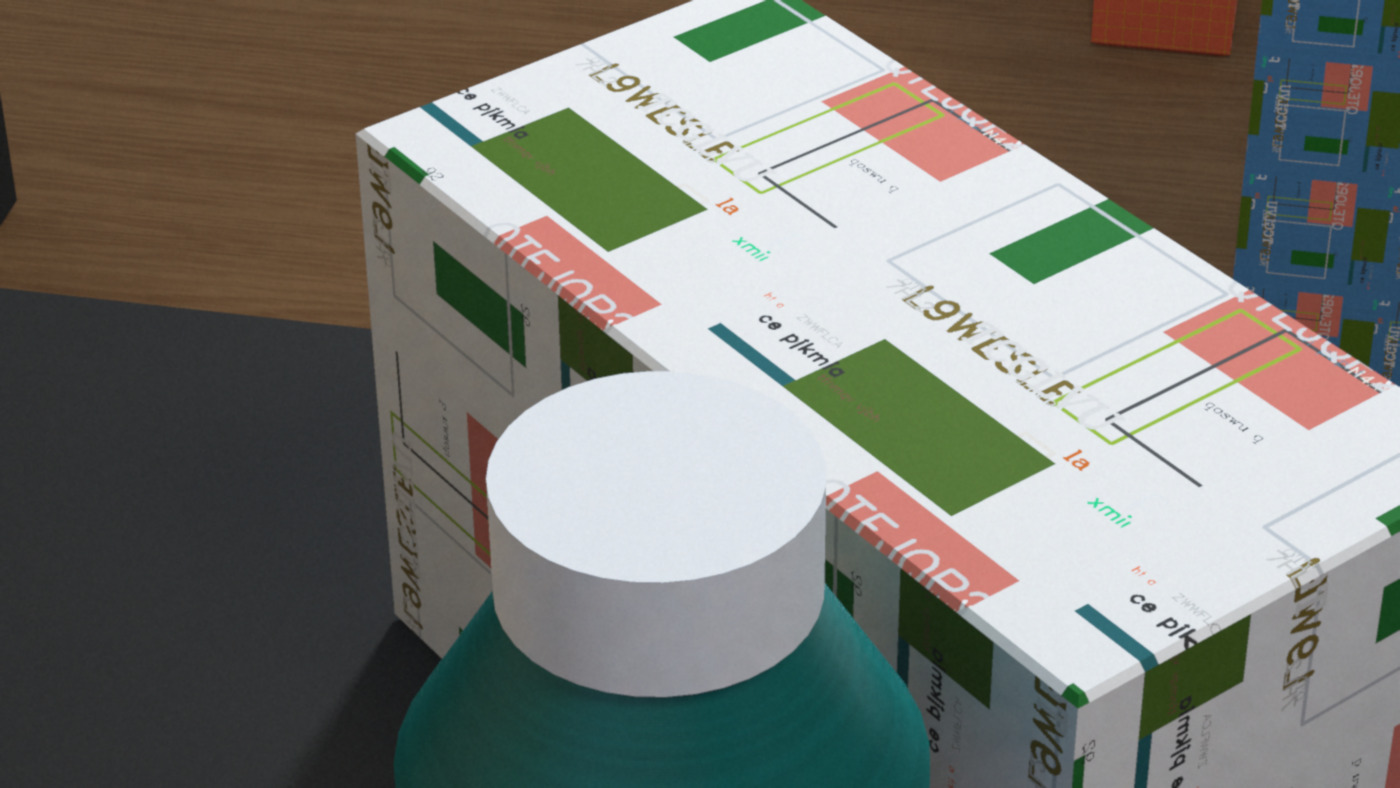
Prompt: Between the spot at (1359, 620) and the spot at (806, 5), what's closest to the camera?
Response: the spot at (1359, 620)

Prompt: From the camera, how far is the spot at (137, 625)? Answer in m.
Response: 0.452 meters

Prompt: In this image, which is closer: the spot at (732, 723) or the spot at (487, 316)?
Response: the spot at (732, 723)

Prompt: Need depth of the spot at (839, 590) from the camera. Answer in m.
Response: 0.353 meters

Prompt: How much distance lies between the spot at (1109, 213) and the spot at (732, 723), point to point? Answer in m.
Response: 0.113 meters

